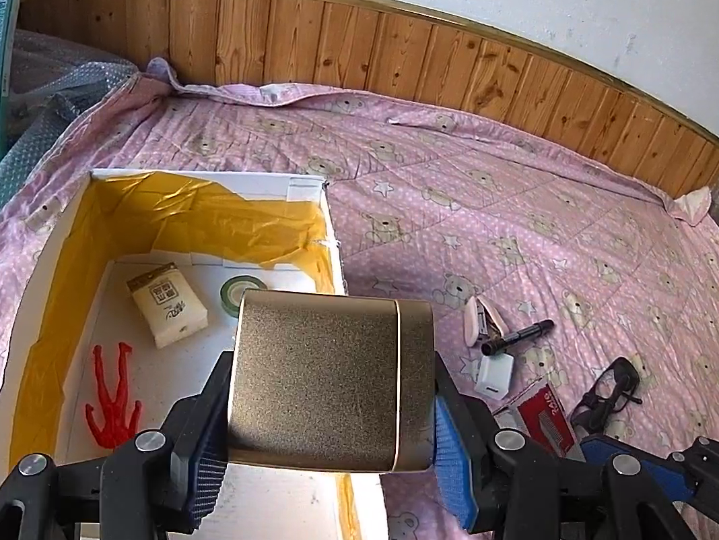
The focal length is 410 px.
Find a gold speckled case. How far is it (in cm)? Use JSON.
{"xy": [330, 377], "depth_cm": 9.7}
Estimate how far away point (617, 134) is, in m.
0.697
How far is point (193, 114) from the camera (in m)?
0.645
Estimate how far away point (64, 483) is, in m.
0.064
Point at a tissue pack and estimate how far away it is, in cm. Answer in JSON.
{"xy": [168, 306], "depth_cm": 35.8}
